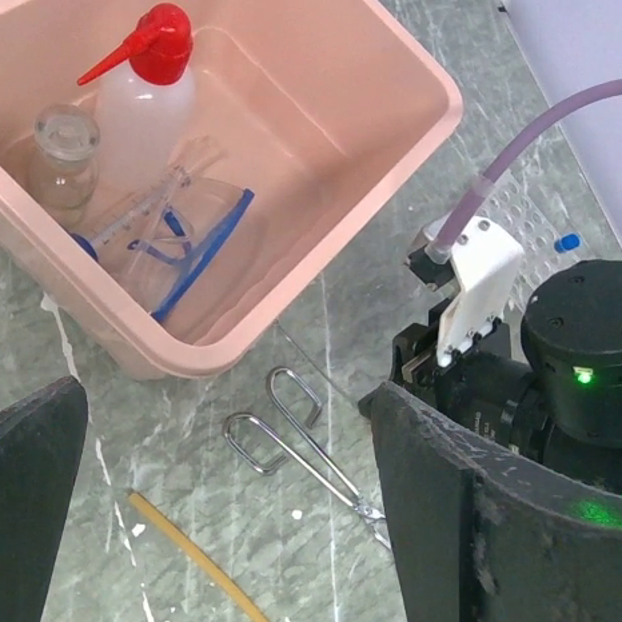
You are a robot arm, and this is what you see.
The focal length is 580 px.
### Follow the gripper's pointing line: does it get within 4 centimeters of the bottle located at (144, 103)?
no

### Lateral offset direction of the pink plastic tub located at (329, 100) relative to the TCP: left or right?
right

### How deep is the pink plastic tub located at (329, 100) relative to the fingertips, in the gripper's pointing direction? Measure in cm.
34.1 centimeters

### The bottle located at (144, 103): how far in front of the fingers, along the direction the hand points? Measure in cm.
24.4 centimeters

